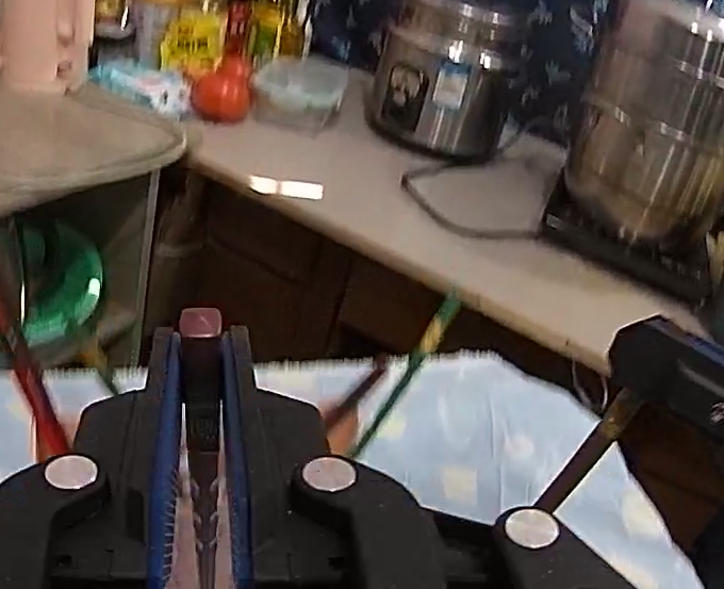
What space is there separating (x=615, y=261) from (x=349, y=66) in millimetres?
838

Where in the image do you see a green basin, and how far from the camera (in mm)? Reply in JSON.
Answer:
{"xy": [71, 306], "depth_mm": 866}

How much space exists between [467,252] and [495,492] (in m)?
0.39

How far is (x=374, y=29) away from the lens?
1360 mm

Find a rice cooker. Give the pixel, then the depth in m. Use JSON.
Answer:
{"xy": [455, 79], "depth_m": 0.996}

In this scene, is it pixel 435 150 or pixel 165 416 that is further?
pixel 435 150

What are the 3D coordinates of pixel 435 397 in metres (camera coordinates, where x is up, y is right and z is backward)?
(-0.099, 0.073, -0.623)

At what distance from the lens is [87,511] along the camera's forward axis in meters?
0.07

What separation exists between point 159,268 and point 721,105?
3.075 ft

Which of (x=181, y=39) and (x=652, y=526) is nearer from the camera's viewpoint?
(x=652, y=526)

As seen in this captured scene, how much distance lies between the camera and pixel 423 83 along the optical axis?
100.8cm

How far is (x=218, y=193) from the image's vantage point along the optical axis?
1.06 meters

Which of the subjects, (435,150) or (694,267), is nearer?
(694,267)

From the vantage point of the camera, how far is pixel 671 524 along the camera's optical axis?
90.9 centimetres

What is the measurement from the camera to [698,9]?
747 millimetres

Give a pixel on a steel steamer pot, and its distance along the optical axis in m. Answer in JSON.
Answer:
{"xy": [669, 121], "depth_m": 0.781}

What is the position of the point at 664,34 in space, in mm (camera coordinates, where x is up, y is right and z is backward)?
(305, 411, -740)

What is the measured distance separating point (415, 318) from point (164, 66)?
0.60 m

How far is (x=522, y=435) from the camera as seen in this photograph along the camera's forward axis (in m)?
0.60

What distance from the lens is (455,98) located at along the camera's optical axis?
1015 mm

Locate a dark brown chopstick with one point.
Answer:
[204,560]
